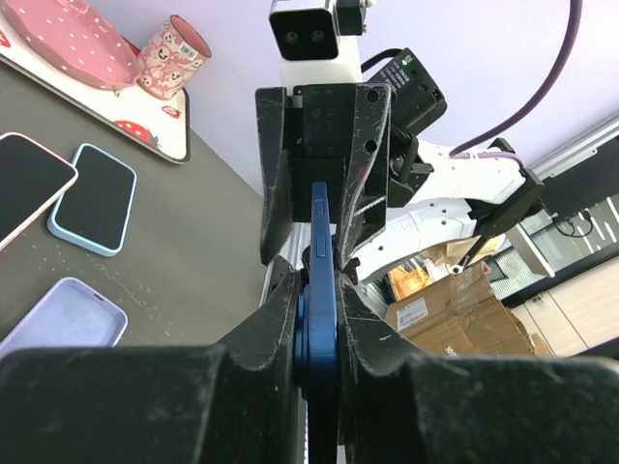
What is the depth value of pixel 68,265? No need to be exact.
Approximately 37 cm.
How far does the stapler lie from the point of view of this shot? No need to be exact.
Not in view.
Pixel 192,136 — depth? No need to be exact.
Approximately 71 cm.
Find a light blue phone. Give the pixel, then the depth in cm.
94,197, 43 cm
